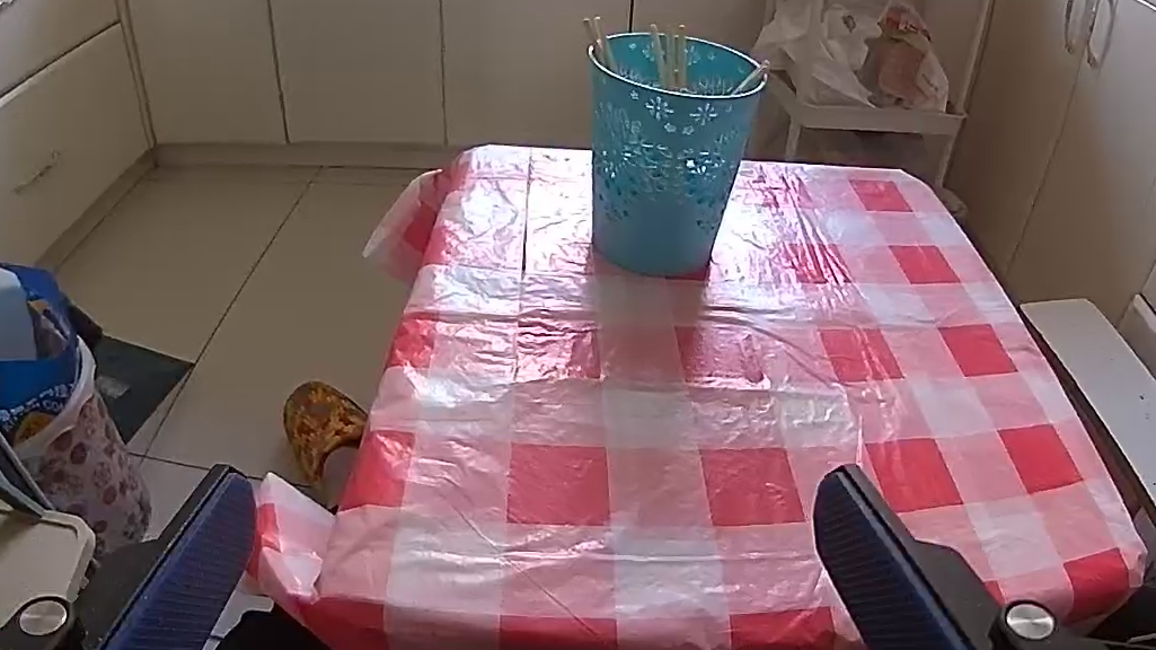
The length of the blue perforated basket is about 7.8 inches.
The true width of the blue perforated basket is 4.3 inches.
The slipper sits 33.2 inches from the camera.
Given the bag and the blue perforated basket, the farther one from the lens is the bag.
